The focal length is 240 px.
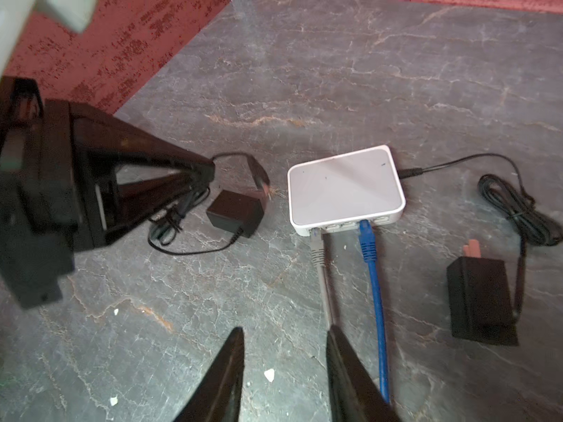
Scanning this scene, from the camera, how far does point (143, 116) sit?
1.392ft

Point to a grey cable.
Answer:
[318,256]

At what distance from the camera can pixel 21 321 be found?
30.5 centimetres

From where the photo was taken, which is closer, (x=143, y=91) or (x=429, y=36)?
(x=429, y=36)

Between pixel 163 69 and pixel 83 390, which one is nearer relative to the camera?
pixel 83 390

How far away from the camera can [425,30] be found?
1.023ft

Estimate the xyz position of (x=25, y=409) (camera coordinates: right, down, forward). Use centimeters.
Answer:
(-26.8, 19.5, 25.3)

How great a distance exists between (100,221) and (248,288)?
0.473ft

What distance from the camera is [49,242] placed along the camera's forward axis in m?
0.10

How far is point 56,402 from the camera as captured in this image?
9.72 inches

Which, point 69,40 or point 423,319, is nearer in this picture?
point 423,319

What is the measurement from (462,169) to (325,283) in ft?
0.54

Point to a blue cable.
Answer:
(373, 277)

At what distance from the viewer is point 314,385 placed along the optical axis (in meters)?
0.19

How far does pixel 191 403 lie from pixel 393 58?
381mm

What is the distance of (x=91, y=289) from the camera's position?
0.29 meters

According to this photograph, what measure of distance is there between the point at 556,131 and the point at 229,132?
352mm

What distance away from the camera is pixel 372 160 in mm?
232

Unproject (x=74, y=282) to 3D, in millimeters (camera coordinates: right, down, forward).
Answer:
(-268, 86, 309)
